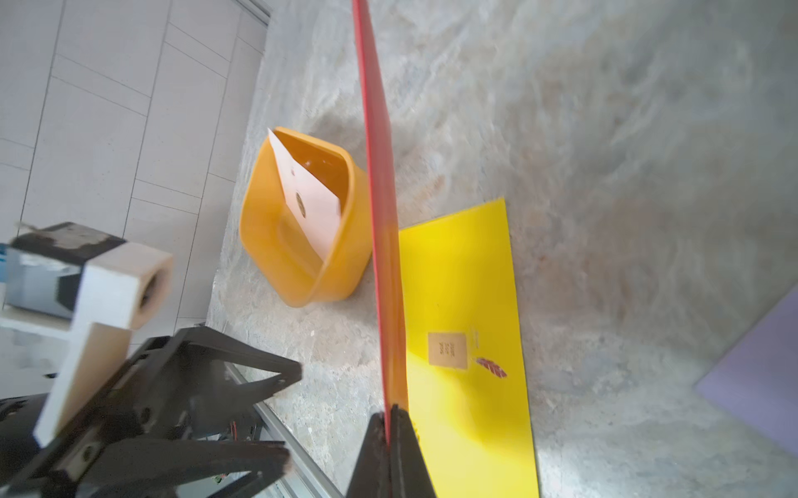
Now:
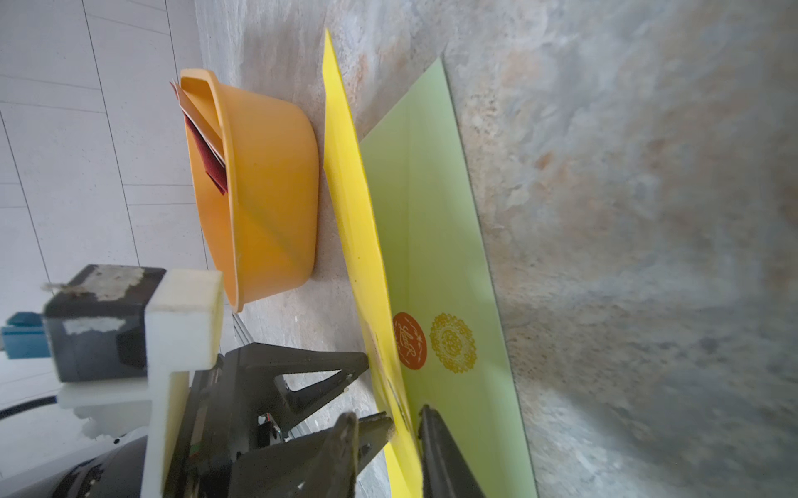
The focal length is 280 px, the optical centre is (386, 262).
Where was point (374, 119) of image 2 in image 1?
[442, 211]
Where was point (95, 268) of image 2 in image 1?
moved
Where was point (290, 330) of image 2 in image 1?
[299, 344]
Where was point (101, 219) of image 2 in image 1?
[100, 204]
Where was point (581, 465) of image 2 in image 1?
[547, 405]
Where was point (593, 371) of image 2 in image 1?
[556, 355]
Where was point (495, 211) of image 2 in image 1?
[515, 276]
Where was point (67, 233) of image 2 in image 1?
[59, 208]
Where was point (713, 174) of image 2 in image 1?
[601, 277]
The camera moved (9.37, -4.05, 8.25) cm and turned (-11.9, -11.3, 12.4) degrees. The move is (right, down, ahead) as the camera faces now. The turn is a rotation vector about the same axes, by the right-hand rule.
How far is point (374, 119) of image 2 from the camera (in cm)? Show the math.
In image 1: (442, 211)
Lens distortion: small, but non-square pixels can throw off triangulation
Depth ≈ 15.5 cm
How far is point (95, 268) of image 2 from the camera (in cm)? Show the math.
In image 1: it moved, so can't triangulate
Depth ≈ 11.6 cm
